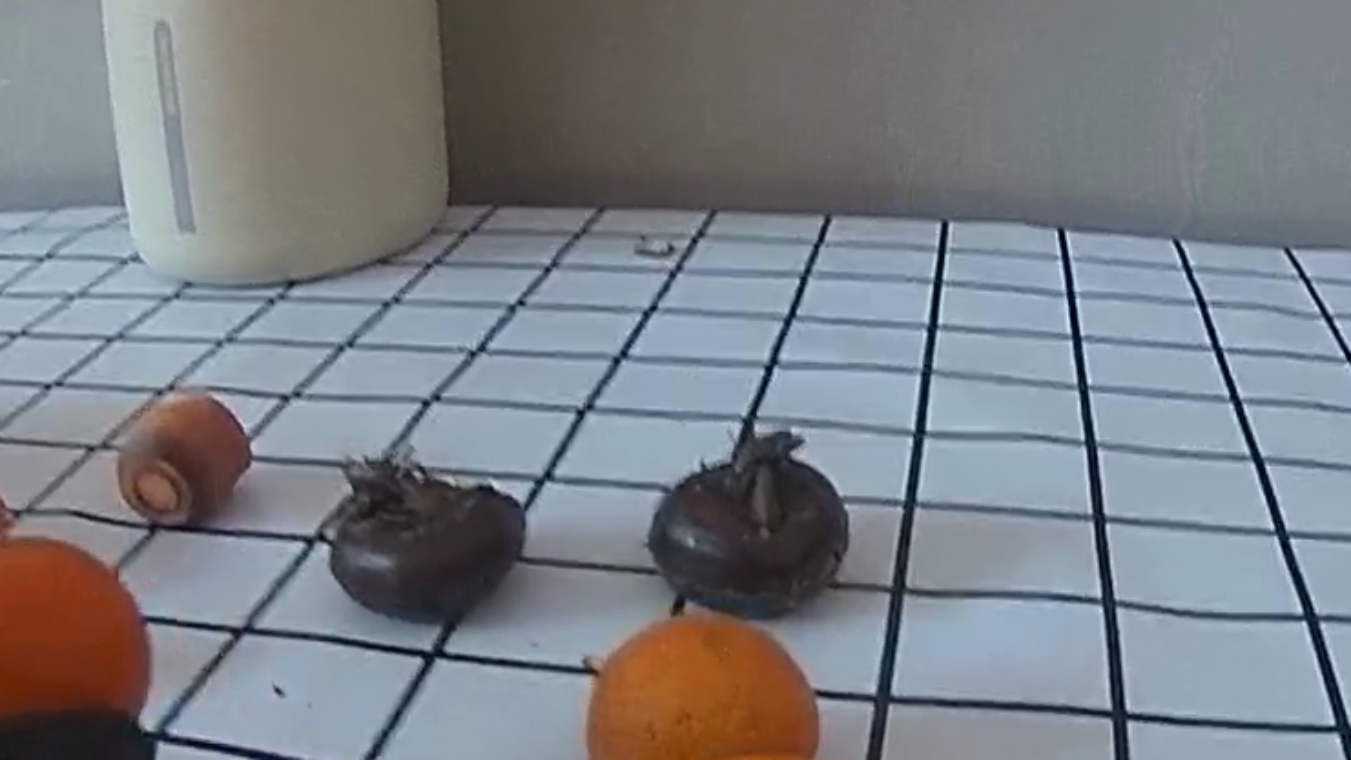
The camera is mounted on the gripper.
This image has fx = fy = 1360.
Prompt: Which direction, left or right as seen by the camera, moves the small orange at <4, 622> horizontally farther from the dark fruit at <753, 531>? Answer in JSON.
Response: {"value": "left"}

Prompt: Suppose the dark fruit at <753, 531> and the small orange at <4, 622> swapped positions. From the camera's view, which side of the dark fruit at <753, 531> would the small orange at <4, 622> sit on, left or right? Answer in JSON.
Response: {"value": "right"}

Prompt: Assuming they are the same real size, which would fill more of this camera's frame, the small orange at <4, 622> or the dark fruit at <753, 531>? Answer in JSON.
Response: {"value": "the small orange"}

Prompt: First claim: the dark fruit at <753, 531> is nearer the camera than the small orange at <4, 622>. Second claim: the small orange at <4, 622> is nearer the camera than the dark fruit at <753, 531>. Which is false, the second claim or the first claim? Answer in JSON.
Response: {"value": "the first claim"}

